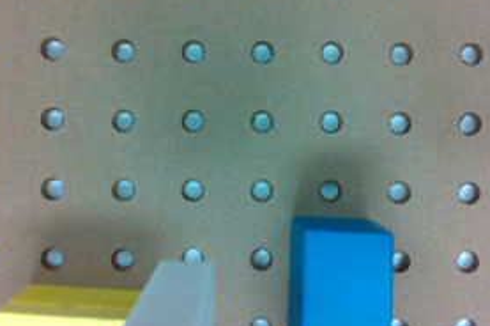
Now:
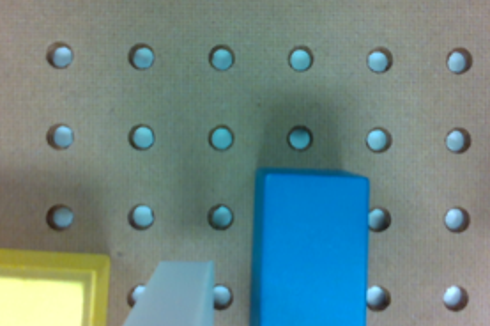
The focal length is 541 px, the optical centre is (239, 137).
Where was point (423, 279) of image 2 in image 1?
[437, 313]
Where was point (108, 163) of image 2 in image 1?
[164, 213]
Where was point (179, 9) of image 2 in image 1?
[225, 80]
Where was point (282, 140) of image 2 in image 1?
[314, 193]
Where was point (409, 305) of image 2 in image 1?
out of view
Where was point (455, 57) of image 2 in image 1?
[466, 120]
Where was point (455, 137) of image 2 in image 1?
[466, 190]
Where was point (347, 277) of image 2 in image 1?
[374, 320]
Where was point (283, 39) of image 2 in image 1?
[316, 105]
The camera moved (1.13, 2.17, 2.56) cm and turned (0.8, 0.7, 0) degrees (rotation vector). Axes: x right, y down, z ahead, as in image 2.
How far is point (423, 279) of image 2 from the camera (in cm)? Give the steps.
In image 1: (437, 313)
Lens distortion: small
Corrected for the turn = (437, 313) rotated by (-0.8, -0.7, 0) degrees = (430, 321)
Shift in y = 321 − 279 = 42 px
Pixels from centre = 321 − 137 = 184 px
Depth = (focal length × move down − pixels from centre × move ahead) ÷ shift = (541 × 2.17 − 184 × 2.56) ÷ 42 = (1173.97 − 471.04) ÷ 42 = 702.93 ÷ 42 = 16.7 cm
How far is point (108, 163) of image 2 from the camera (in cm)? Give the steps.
In image 1: (164, 213)
Lens distortion: small
Corrected for the turn = (164, 213) rotated by (-0.8, -0.7, 0) degrees = (157, 221)
Shift in y = 221 − 163 = 58 px
Pixels from centre = 221 − 137 = 84 px
Depth = (focal length × move down − pixels from centre × move ahead) ÷ shift = (541 × 2.17 − 84 × 2.56) ÷ 58 = (1173.97 − 215.04) ÷ 58 = 958.93 ÷ 58 = 16.5 cm
